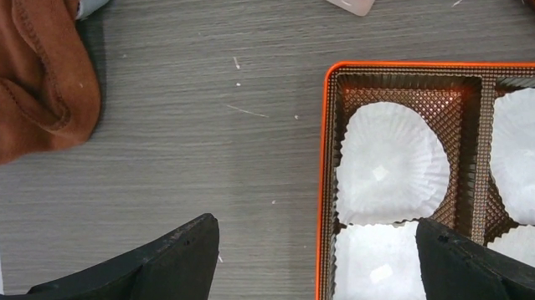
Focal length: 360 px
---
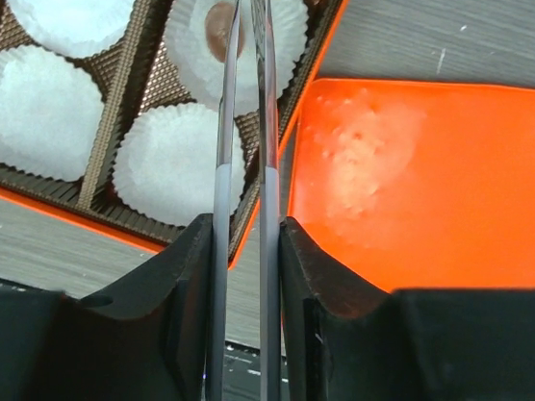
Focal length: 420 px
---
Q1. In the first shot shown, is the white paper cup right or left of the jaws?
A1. right

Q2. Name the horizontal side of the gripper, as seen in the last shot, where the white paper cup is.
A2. left

